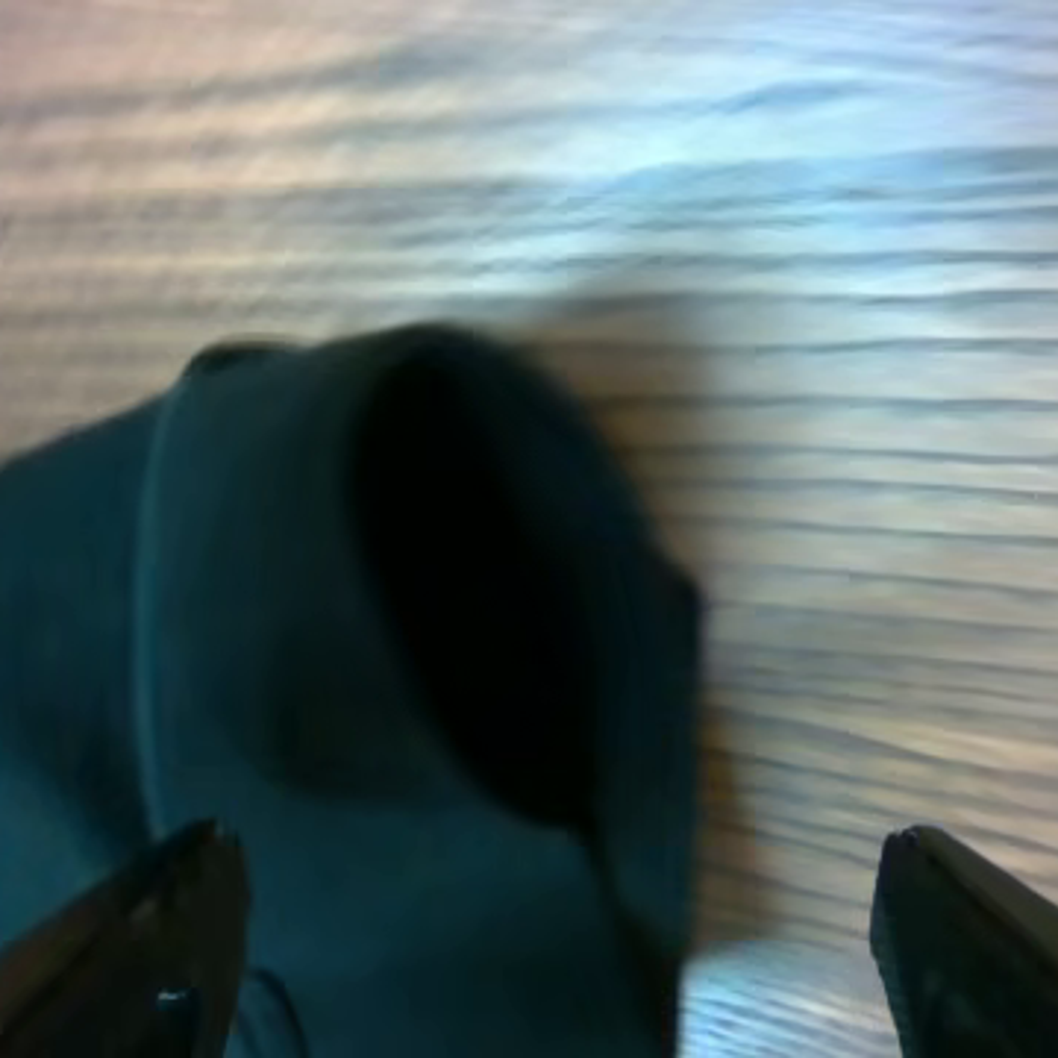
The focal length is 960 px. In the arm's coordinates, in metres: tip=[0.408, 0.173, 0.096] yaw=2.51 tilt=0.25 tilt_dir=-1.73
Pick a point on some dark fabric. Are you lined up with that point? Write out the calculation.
Dark fabric: pixel (295, 615)
Spot straight below the gripper: (613, 624)
Error right in the image: about -0.043 m
Error up in the image: about 0.012 m
Image right, in the arm's axes = (cos(yaw), sin(yaw)) = (cos(2.51), sin(2.51)) = (-0.807, 0.590)
Image up, in the arm's axes = (-sin(yaw), cos(yaw)) = (-0.590, -0.807)
Move = error right * image right + error up * image up = -0.043 * (-0.807, 0.590) + 0.012 * (-0.590, -0.807) = (0.028, -0.035) m
Target = tip + move = (0.408, 0.173) + (0.028, -0.035) = (0.436, 0.138) m
Distance to move = sqrt(0.028^2 + (-0.035)^2) = 0.045 m
Lined up (within 0.02 m)? 0.045 >= 0.02, so no
